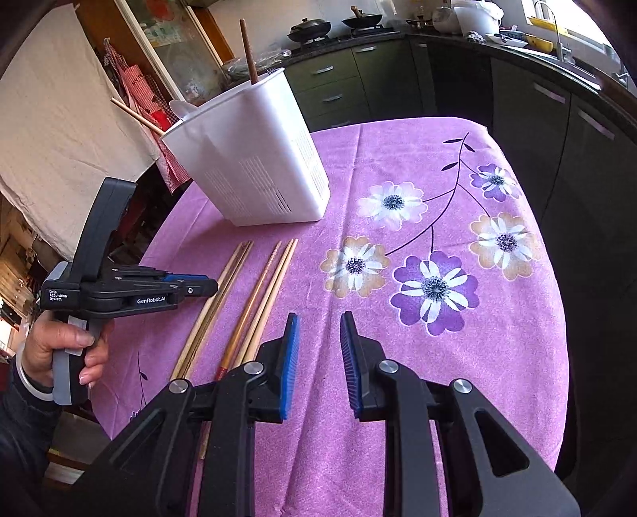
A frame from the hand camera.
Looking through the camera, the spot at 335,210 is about 27 cm away.
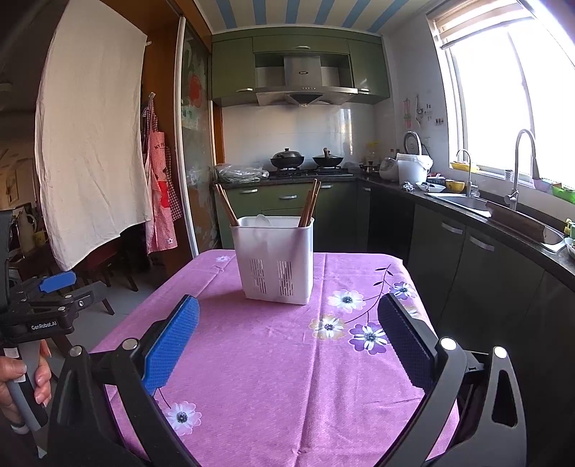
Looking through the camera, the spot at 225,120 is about 211 cm away.
